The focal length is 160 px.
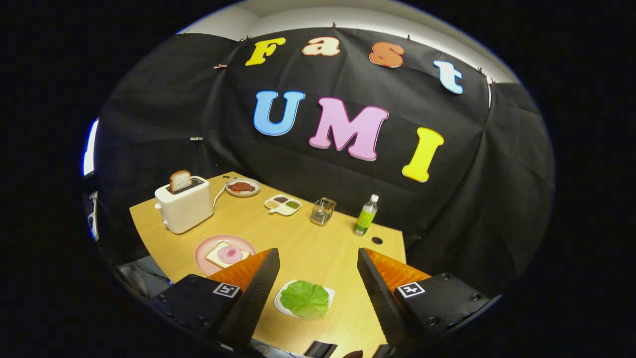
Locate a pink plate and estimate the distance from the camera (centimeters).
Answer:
(204, 248), 36.7 centimeters

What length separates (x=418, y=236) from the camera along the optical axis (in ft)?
2.763

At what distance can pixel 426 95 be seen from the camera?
560mm

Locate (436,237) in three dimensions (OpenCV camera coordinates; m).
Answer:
(0.681, 0.358, 0.761)

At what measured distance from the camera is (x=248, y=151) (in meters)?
0.942

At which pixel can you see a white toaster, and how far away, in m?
[185,205], 0.387 m

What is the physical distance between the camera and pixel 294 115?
77.9 centimetres

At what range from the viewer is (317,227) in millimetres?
658

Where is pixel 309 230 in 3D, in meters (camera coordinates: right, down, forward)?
(-0.054, 0.208, 0.627)

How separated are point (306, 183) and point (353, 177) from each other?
0.262 meters

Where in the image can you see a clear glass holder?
[323, 212]

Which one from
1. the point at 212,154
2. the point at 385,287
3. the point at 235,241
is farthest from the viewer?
the point at 212,154

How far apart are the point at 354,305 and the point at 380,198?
0.617 m

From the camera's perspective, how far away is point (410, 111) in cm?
62.0

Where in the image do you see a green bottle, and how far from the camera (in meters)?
[366,215], 0.617 meters

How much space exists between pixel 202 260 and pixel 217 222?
223mm

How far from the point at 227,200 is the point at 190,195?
0.281m

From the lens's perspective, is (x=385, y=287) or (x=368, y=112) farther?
(x=368, y=112)

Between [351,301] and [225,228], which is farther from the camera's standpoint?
[225,228]

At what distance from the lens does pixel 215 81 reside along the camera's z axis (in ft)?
2.542

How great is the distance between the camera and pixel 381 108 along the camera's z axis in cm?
65.6

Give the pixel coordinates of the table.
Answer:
[318, 248]

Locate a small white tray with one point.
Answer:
(281, 308)
